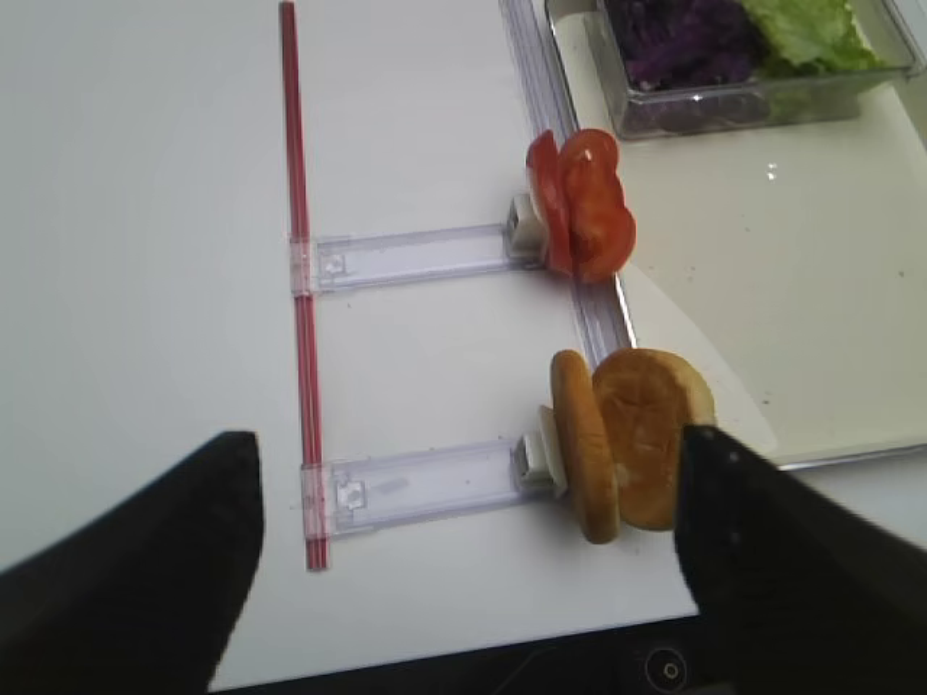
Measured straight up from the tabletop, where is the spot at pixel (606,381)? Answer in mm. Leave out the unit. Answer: 39
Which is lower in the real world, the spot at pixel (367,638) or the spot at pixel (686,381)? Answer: spot at pixel (367,638)
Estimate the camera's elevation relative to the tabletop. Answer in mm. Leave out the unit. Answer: 390
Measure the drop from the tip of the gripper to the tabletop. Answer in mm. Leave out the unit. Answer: 268
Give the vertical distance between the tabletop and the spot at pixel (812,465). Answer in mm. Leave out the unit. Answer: 23
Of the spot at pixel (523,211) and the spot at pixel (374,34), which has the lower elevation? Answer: spot at pixel (374,34)
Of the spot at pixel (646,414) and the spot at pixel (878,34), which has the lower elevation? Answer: spot at pixel (878,34)
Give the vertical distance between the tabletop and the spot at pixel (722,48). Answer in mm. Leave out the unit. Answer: 25
